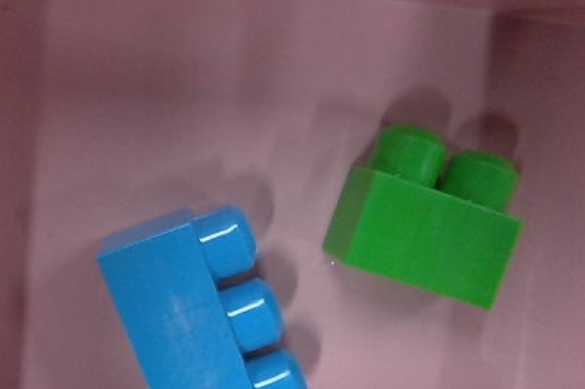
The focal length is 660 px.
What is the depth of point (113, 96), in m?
0.27
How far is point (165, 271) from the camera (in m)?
0.25
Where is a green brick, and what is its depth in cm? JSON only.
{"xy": [444, 239], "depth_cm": 25.7}
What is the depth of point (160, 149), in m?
0.27
